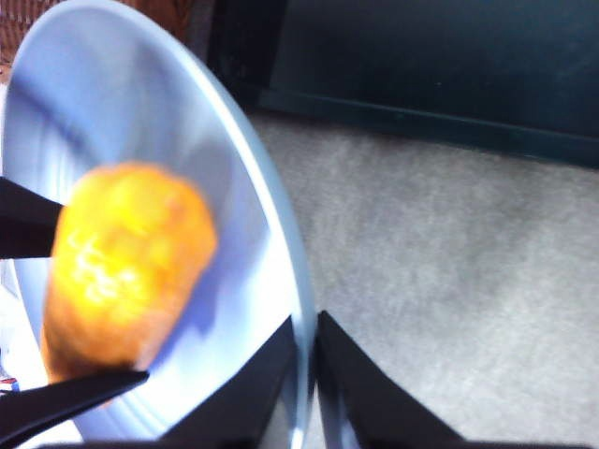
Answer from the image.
The spot at pixel (46, 416) further away than the spot at pixel (539, 388)?
=> no
Tell me the distance from the viewpoint to the spot at pixel (78, 253). (Unit: mm) Tell me briefly.
=> Estimated at 123 mm.
Which has the lower depth value, the spot at pixel (296, 373) or the spot at pixel (366, 95)? Tell me briefly.
=> It looks like the spot at pixel (296, 373) is nearer.
What's farther from the viewpoint: the spot at pixel (115, 97) or the spot at pixel (293, 218)? Tell me briefly.
=> The spot at pixel (115, 97), I'd say.
